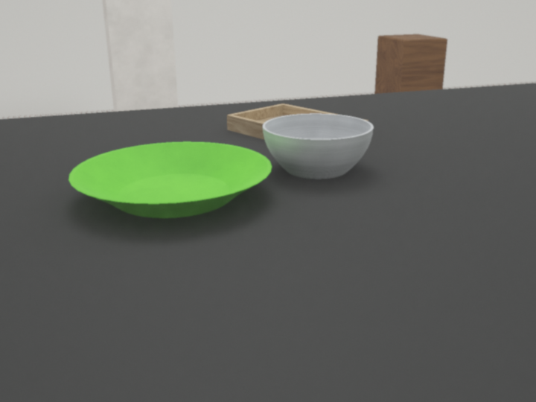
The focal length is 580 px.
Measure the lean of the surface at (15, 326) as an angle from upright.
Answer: about 90°
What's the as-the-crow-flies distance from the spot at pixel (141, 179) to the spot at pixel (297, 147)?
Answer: about 5.4in
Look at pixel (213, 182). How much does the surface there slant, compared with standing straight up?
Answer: about 90°
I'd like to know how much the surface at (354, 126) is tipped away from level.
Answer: about 79°
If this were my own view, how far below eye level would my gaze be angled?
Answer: about 21°
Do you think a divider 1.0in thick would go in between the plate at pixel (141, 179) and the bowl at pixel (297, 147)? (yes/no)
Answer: no
